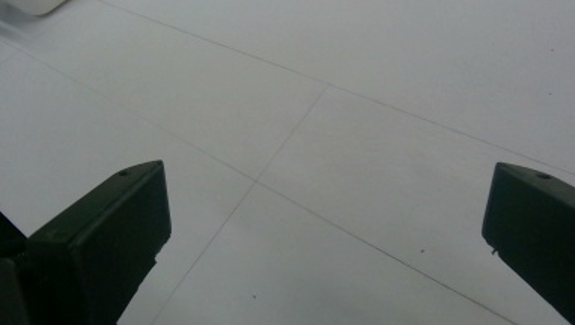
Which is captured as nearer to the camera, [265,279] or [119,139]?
[265,279]

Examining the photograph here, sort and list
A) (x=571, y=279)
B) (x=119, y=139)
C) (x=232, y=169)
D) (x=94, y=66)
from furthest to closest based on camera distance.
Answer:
(x=94, y=66), (x=119, y=139), (x=232, y=169), (x=571, y=279)

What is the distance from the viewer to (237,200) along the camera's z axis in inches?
8.25

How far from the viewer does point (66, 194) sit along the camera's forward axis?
0.23 meters

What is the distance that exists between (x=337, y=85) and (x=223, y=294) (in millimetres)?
162

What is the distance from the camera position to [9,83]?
0.31 m

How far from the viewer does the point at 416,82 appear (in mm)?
233

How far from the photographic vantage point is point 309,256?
18.5 centimetres

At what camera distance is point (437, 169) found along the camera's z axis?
7.78 inches

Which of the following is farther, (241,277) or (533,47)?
(533,47)

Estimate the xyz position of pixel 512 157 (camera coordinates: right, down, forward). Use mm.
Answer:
(136, -3, 193)

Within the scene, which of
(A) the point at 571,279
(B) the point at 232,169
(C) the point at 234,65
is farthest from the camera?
(C) the point at 234,65

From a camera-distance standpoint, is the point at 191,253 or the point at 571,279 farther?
the point at 191,253

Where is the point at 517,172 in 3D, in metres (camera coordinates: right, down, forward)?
(0.060, 0.003, 0.084)

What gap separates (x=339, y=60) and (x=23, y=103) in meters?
0.28

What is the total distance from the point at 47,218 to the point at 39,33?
0.750 ft

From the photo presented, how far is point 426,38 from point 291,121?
12.8 cm

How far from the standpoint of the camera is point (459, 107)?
216 millimetres

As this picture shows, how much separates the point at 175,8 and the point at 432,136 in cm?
27.4

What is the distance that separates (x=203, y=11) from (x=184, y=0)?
0.108 ft

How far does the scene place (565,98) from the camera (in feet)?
0.68

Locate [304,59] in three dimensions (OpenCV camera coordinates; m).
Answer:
(0.014, -0.083, 0.262)

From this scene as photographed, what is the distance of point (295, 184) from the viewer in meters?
0.21
